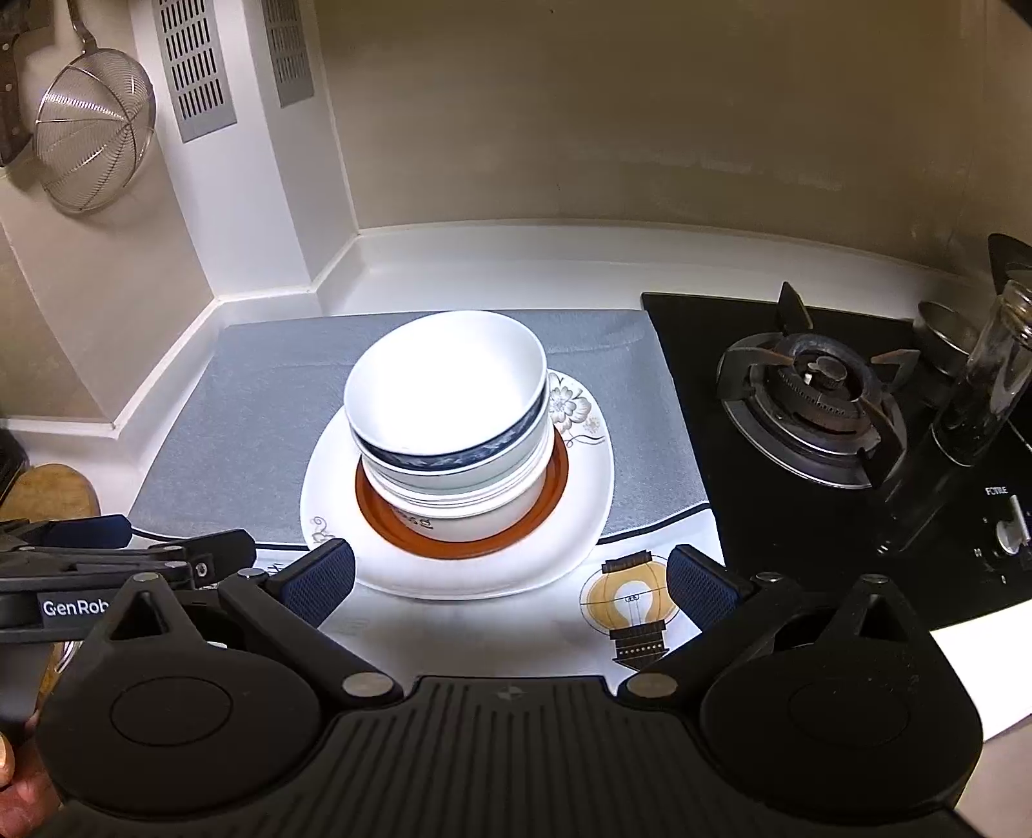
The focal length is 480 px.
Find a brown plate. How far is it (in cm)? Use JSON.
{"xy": [532, 519], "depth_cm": 30.2}
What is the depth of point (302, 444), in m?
0.398
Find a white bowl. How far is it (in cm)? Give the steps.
Pixel: (446, 382)
Edge pixels: (344, 405), (545, 362)
Size in the image = sqrt((545 - 344)**2 + (405 - 362)**2) = 206 px
Actual size ~ 11.7 cm
Depth = focal length * actual size / size in the image = 480 * 11.7 / 206 = 27.3 cm
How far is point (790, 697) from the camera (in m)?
0.048
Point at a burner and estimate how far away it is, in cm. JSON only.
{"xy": [800, 394], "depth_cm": 34.9}
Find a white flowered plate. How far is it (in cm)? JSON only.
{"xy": [542, 557], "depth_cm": 28.1}
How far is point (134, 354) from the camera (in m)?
0.389
